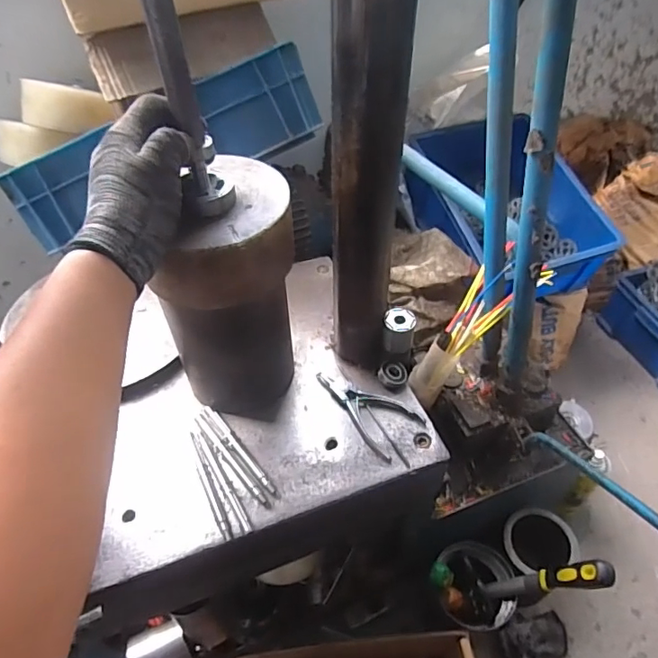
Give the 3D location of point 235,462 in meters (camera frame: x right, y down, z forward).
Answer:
(-0.103, 0.146, 0.547)

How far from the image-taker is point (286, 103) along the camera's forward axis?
70.4 centimetres

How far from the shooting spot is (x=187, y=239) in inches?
16.44

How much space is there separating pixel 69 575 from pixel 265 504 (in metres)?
0.297

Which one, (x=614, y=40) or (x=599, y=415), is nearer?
(x=599, y=415)

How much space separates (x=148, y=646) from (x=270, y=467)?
0.418 m

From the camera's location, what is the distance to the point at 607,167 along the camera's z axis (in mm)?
1433

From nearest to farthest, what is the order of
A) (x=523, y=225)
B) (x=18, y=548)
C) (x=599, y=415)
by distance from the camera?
(x=18, y=548)
(x=523, y=225)
(x=599, y=415)

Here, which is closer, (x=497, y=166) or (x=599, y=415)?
(x=497, y=166)

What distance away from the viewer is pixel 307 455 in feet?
1.843

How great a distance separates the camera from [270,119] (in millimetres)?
707

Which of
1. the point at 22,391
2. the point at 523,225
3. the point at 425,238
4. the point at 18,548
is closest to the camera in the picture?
the point at 18,548

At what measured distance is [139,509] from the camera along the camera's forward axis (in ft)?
1.720

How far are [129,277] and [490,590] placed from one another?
0.637 metres

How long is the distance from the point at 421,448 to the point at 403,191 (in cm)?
70.5

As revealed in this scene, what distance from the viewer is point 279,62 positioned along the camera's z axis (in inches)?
26.81

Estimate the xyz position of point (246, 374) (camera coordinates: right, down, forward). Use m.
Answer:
(-0.090, 0.050, 0.548)

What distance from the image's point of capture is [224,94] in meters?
0.678

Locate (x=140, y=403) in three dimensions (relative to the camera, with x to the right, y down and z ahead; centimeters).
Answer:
(-22.8, 9.1, 61.0)

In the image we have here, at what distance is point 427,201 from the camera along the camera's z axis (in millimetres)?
1087

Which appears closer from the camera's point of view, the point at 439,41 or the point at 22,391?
the point at 22,391

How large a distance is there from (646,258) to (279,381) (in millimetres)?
1162

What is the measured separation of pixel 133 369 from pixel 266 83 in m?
0.415
